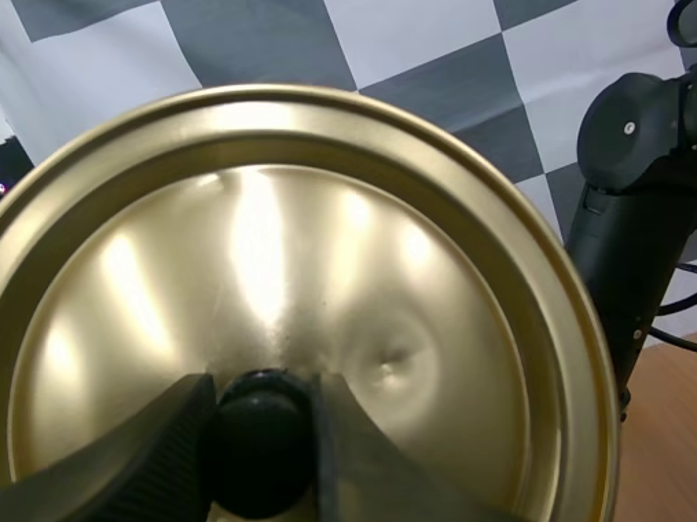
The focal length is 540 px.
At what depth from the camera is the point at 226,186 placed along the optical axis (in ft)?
0.495

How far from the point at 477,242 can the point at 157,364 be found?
93 millimetres

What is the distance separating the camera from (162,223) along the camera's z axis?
0.486 ft

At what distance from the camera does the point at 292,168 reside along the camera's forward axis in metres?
0.153

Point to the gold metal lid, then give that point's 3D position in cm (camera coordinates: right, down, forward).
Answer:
(286, 235), at (-1.7, -0.7, 14.9)

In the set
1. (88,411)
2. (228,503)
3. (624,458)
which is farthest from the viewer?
(624,458)

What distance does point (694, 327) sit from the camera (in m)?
0.629

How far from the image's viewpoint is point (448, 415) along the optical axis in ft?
0.479

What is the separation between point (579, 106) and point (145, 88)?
467 mm

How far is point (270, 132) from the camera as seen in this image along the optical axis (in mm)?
148

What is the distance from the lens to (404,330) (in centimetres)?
14.8

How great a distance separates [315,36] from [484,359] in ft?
1.612

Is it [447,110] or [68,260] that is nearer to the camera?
[68,260]

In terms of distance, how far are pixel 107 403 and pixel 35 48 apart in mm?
569

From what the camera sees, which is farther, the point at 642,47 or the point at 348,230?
the point at 642,47

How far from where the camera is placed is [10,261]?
13.8 cm

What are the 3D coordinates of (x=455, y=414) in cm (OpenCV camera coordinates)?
(2.9, 4.2, 14.6)

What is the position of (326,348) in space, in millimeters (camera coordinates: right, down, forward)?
(-6, 24, 146)
